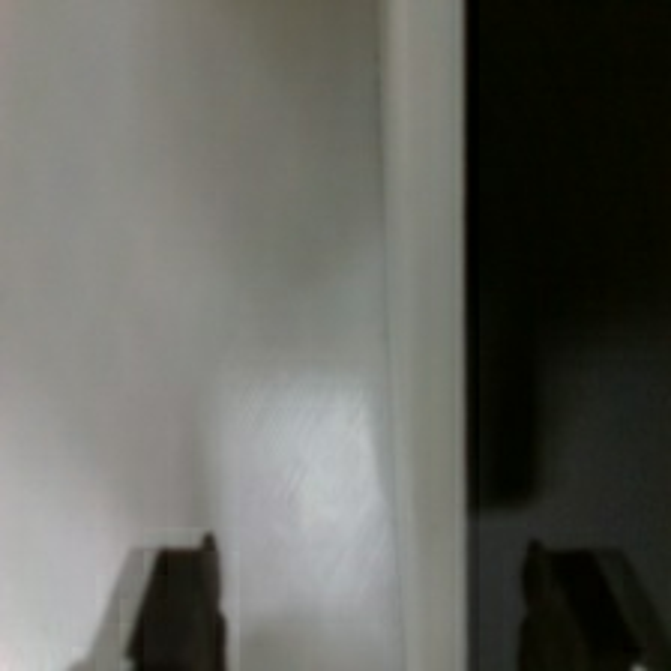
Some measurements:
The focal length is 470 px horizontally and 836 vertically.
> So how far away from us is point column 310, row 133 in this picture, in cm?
8.7
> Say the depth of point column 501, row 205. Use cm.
9.5
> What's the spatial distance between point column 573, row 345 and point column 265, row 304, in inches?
2.5
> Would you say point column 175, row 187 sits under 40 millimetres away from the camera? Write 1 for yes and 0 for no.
0
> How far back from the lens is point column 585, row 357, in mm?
101
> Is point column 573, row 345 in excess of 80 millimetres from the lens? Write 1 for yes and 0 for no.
1
